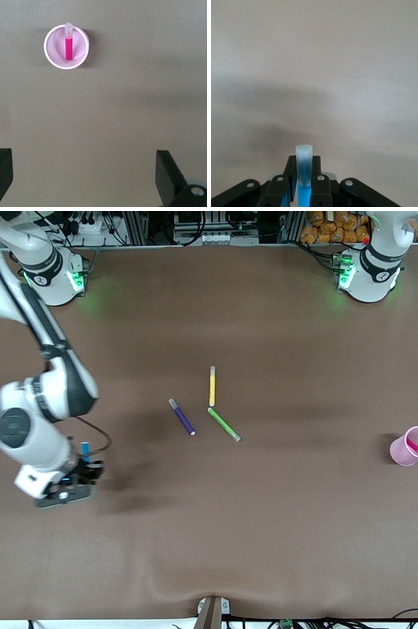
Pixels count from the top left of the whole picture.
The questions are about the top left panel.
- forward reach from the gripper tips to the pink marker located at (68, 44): 36.5 centimetres
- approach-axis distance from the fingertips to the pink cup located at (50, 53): 36.6 centimetres
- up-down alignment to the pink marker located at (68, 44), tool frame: up: 8.9 centimetres
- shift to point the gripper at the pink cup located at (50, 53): left: 9.5 centimetres, then up: 6.9 centimetres
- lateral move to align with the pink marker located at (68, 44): left: 5.7 centimetres
